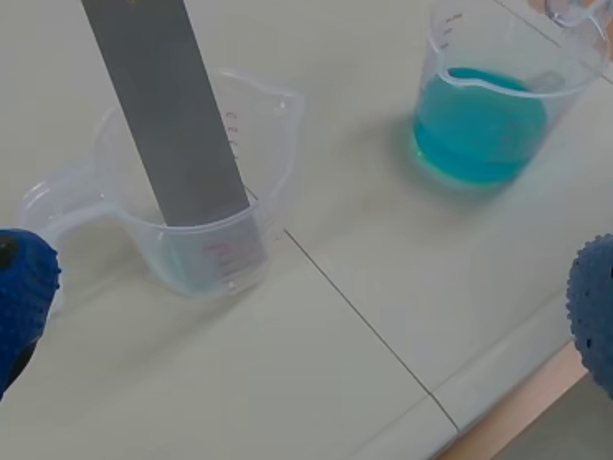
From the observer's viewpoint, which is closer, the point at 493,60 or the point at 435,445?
the point at 435,445

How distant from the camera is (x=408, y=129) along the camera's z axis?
1.368 feet

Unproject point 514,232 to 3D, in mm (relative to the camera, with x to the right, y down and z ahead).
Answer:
(118, 1, 380)

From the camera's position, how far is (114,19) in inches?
9.62

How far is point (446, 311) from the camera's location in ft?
1.141

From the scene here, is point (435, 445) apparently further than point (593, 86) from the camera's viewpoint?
No

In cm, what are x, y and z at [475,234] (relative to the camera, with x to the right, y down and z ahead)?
(9.5, 0.2, 37.7)

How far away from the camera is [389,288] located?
35.3 centimetres

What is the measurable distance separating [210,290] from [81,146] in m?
0.131

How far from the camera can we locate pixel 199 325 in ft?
1.088

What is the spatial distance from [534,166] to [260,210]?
19.9 cm

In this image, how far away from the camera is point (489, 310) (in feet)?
1.151

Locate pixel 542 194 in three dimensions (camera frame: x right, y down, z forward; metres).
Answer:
(0.139, -0.021, 0.397)

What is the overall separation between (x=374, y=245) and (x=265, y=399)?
0.108 meters

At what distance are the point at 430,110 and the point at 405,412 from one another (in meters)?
0.167

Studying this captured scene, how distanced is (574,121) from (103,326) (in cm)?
31.9

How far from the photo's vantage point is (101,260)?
0.346m

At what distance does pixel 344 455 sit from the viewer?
302mm

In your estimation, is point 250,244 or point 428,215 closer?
point 250,244

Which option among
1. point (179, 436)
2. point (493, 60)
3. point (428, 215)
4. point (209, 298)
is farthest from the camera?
point (493, 60)

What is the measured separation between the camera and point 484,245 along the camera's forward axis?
14.70 inches

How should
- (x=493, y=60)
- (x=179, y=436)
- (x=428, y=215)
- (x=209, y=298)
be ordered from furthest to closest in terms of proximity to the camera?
(x=493, y=60)
(x=428, y=215)
(x=209, y=298)
(x=179, y=436)

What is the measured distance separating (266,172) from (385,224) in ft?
0.300
